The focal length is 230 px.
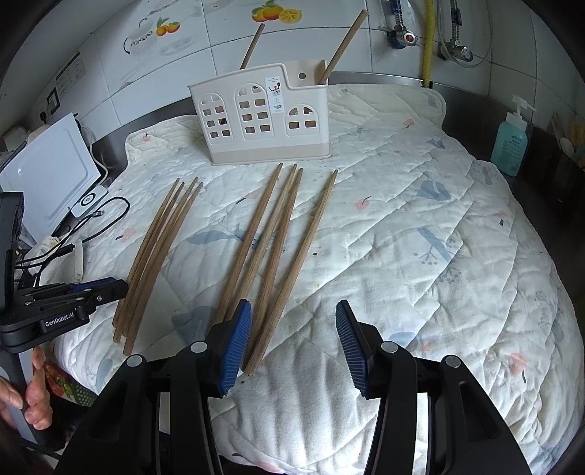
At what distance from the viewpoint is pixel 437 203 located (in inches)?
8.06

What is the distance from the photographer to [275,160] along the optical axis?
30.4 centimetres

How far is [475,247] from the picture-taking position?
16.0 centimetres

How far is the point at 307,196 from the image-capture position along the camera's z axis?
9.40 inches

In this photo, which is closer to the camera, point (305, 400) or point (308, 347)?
point (305, 400)

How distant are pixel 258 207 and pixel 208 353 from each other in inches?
7.14

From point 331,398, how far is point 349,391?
1.1 cm

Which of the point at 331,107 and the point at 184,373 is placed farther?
the point at 331,107

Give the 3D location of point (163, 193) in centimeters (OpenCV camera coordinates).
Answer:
(-19.6, -8.4, 29.7)

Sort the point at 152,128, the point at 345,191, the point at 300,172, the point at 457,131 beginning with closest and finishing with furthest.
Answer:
the point at 345,191 < the point at 300,172 < the point at 457,131 < the point at 152,128

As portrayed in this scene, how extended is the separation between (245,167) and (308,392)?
290mm

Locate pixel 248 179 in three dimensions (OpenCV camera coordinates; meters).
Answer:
(-0.056, -0.089, 0.279)

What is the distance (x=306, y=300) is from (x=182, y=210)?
193 mm

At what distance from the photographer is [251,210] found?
234 mm

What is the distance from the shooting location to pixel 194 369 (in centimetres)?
6.3

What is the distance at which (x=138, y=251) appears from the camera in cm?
21.7

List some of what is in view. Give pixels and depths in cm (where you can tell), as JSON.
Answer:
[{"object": "cream utensil holder", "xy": [263, 117], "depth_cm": 26.0}, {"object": "blue soap bottle", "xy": [510, 143]}]

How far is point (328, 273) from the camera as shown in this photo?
0.168 m
